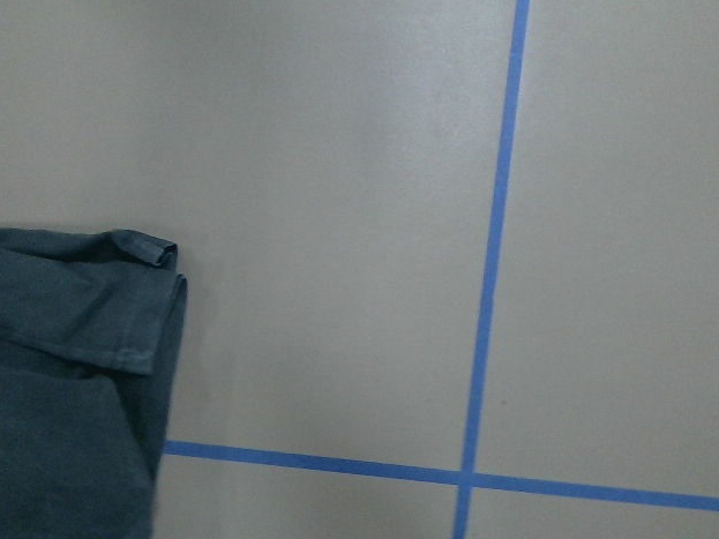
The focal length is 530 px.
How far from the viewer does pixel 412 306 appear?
1.270 ft

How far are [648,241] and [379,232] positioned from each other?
7.92 inches

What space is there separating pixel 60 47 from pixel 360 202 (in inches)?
9.73

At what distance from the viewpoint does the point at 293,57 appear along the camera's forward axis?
39.6 centimetres

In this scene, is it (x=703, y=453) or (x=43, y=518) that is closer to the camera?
(x=43, y=518)

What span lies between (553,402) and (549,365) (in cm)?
2.7

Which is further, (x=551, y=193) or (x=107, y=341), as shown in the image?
(x=551, y=193)

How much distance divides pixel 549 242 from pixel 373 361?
157mm

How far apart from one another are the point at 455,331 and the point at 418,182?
11.2cm

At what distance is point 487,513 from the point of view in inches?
14.94

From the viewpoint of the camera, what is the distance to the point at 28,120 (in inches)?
15.16

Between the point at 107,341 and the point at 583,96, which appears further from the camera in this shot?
the point at 583,96

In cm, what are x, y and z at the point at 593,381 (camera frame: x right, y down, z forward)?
(17.1, 8.2, 38.9)

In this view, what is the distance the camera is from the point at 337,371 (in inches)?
15.03

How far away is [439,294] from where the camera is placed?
38.9 centimetres

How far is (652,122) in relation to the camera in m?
0.404

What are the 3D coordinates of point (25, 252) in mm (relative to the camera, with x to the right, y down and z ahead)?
(-235, -12, 376)

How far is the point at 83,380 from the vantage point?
1.206 ft

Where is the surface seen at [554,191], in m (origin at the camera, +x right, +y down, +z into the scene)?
(0.145, -0.058, 0.397)

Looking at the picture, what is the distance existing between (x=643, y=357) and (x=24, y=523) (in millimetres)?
450

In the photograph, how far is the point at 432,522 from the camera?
378mm
